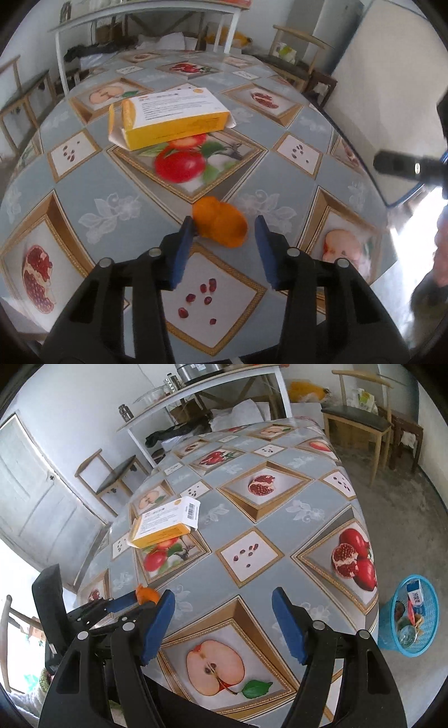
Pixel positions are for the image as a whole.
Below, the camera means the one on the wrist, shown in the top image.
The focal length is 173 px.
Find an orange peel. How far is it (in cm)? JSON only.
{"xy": [221, 224], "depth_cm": 11.4}
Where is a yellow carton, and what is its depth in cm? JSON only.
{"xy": [171, 118], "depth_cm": 15.9}
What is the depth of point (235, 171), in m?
0.17
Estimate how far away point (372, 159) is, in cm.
108.7
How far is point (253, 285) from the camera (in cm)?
10.9
